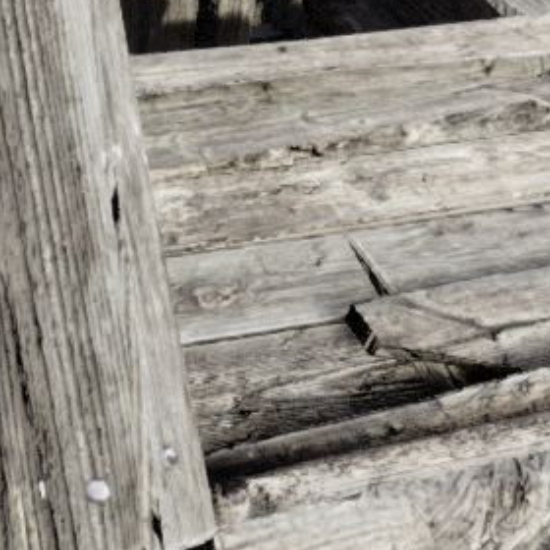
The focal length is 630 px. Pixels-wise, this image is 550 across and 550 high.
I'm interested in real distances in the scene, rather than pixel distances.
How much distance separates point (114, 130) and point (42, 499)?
0.67 metres

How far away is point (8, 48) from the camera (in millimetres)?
1104

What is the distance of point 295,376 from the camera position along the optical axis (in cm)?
174

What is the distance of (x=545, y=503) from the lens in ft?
4.08

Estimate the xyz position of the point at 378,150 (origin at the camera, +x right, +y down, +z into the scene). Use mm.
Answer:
(371, -456, 2719)

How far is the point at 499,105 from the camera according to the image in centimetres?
283

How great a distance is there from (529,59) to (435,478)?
2.40 m

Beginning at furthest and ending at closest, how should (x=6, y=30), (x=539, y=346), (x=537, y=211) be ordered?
1. (x=537, y=211)
2. (x=539, y=346)
3. (x=6, y=30)

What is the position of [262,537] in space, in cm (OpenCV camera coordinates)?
(-2, 48, 110)

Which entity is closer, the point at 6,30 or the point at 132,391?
the point at 132,391

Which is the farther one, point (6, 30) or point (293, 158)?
point (293, 158)

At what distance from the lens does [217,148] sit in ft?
8.33

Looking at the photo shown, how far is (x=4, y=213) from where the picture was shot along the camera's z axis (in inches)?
40.5

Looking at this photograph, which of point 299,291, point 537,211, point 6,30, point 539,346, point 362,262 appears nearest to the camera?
point 6,30

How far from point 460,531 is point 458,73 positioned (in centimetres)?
230

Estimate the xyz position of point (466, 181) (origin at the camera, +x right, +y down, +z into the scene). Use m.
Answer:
(0.65, -0.30, 2.54)

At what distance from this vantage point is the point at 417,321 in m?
1.86

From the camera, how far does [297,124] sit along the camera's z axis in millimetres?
2694

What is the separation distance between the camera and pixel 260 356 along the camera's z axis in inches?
70.3

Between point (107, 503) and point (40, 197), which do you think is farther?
point (40, 197)

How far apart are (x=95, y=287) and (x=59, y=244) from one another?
92mm

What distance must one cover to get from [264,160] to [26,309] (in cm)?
166

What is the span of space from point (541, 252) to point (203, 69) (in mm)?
1460
